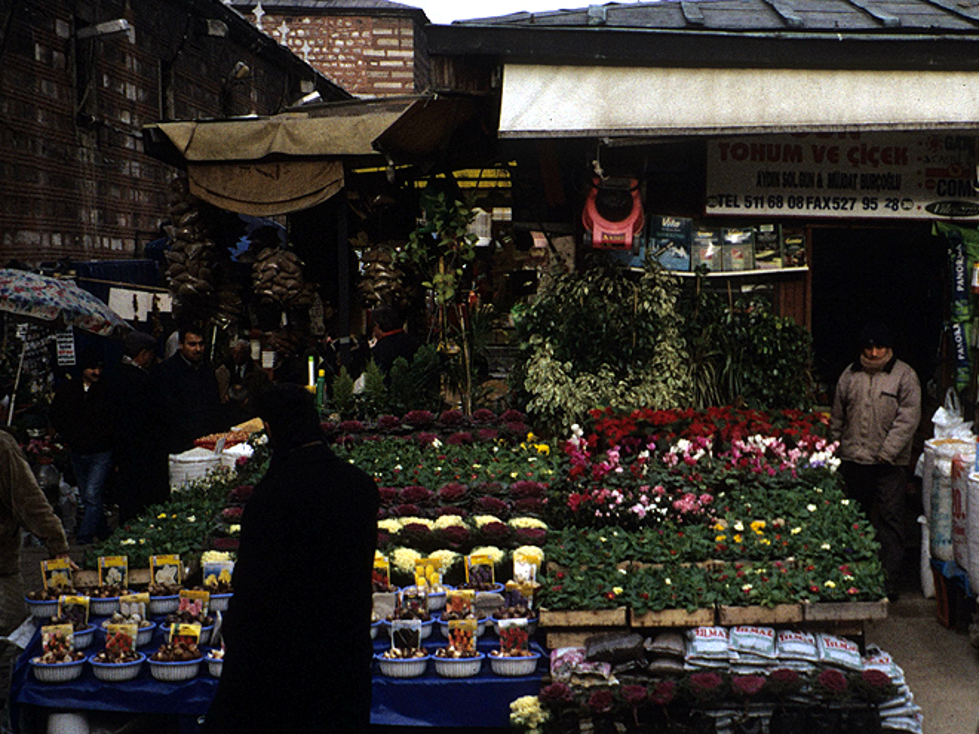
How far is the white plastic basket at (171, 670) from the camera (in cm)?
518.8
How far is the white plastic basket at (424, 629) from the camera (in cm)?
544.5
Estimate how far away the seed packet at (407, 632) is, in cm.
530.5
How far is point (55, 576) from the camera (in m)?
5.906
